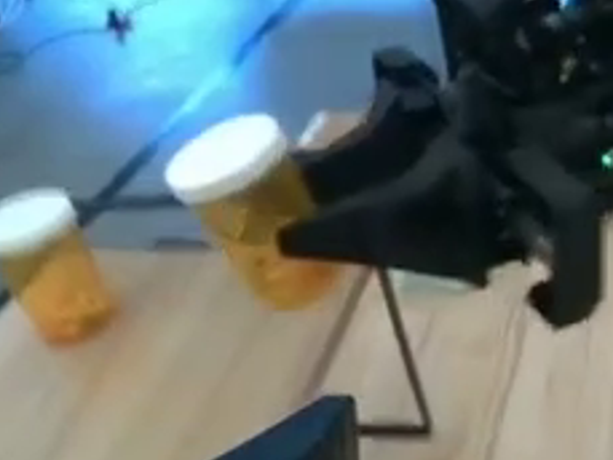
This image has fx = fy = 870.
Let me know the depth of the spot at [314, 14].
Approximately 11.8 feet

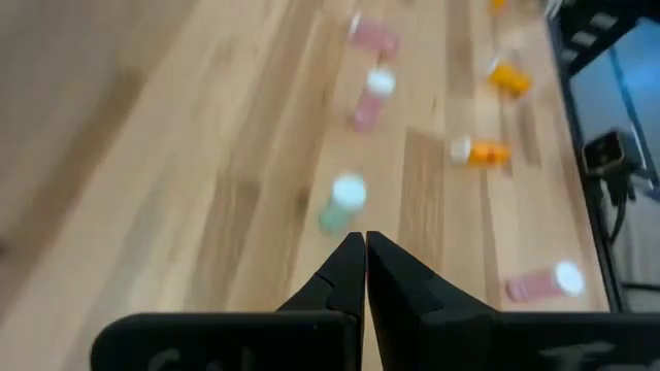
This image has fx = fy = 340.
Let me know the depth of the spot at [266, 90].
Approximately 1.1 feet

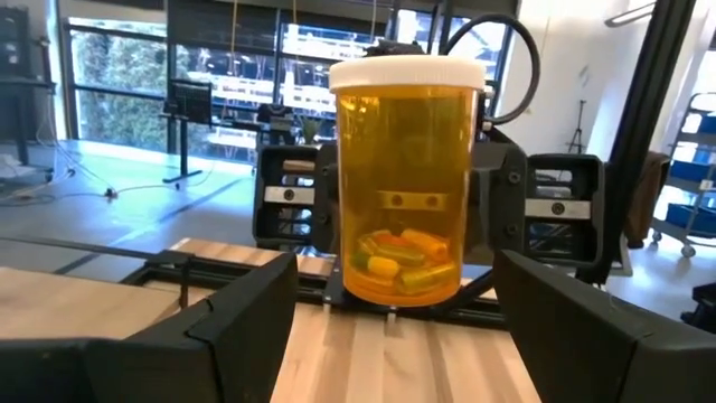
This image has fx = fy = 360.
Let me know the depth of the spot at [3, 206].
Approximately 9.1 feet

